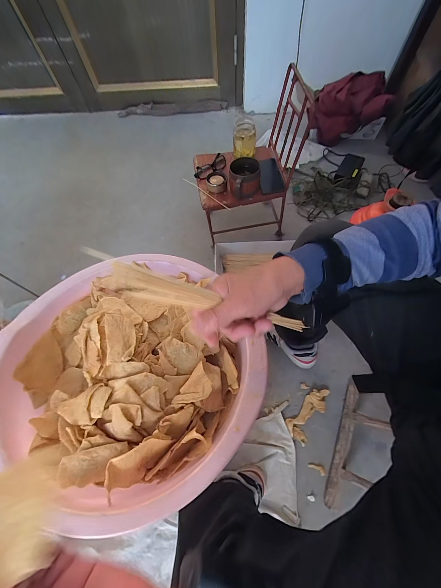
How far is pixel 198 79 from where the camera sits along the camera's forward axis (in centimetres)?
126.1

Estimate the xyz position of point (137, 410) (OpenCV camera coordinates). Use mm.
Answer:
(-108, 151, 302)

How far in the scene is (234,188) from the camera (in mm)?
688

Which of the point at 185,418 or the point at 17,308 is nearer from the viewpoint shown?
the point at 185,418

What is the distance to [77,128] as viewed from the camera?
1.30m

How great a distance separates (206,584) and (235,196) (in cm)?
74.1

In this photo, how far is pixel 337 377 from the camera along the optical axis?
2.374ft

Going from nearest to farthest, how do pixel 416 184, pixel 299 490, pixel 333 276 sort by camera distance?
1. pixel 333 276
2. pixel 299 490
3. pixel 416 184

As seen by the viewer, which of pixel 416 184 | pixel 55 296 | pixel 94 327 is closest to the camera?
pixel 94 327

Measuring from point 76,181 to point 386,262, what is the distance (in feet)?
4.37

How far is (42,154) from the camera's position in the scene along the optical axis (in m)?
1.25

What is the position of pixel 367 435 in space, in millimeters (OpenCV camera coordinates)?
(409, 395, 647)

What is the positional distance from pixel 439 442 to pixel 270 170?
83.7 cm

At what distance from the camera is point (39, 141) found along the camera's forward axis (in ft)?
4.17

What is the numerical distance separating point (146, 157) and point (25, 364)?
112.5 centimetres

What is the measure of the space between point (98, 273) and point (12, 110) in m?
1.82

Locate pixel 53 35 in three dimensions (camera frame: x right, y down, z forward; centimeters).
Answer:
(-80.9, -125.2, 112.7)

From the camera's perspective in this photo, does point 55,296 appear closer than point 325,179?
Yes

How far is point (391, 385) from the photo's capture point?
0.37 m

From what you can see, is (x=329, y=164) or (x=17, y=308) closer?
(x=17, y=308)

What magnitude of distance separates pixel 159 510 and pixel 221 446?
8.9 cm

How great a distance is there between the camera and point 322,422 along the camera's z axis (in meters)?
0.67

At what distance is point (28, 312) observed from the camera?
1.249ft
